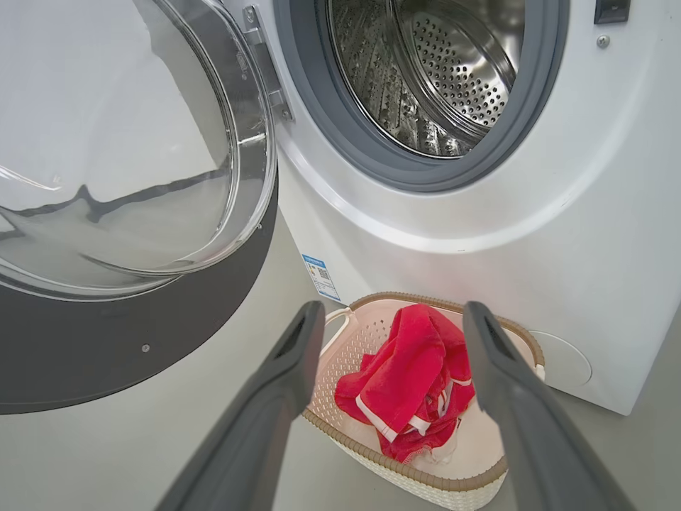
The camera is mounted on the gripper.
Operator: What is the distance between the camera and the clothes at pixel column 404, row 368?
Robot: Depth: 411 mm.
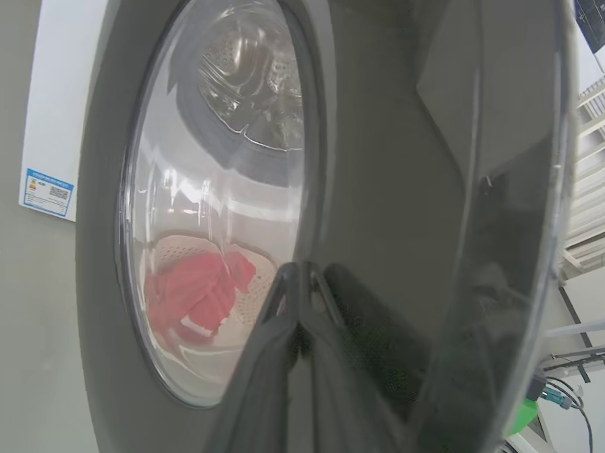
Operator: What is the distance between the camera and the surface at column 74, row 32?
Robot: Depth: 366 mm.
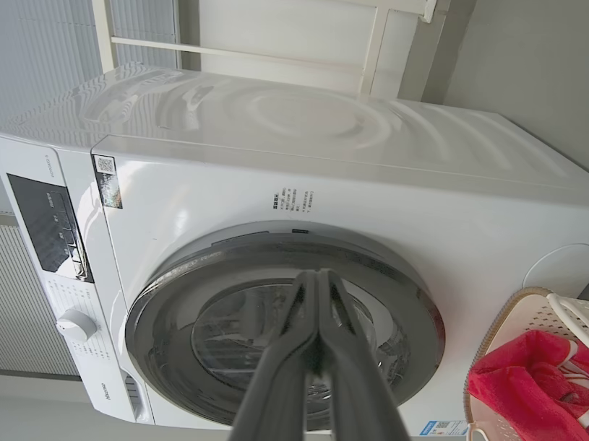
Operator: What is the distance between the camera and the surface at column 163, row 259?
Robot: Depth: 505 mm.
